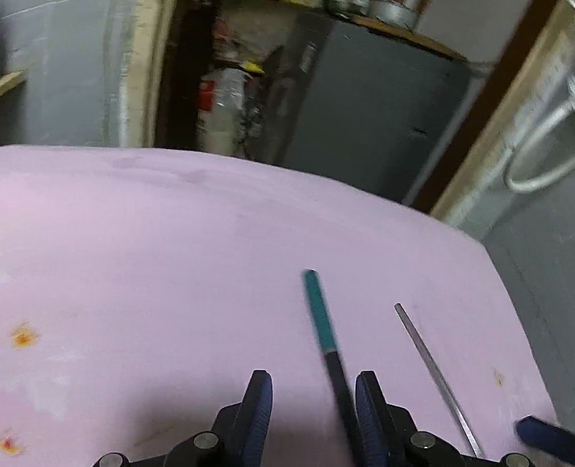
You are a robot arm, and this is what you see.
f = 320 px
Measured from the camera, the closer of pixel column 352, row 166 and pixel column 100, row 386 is pixel column 100, row 386.
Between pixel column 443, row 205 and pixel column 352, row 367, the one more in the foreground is pixel column 352, row 367.
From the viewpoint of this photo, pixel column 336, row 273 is 178 mm away.
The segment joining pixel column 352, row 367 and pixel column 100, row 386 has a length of 112 mm.
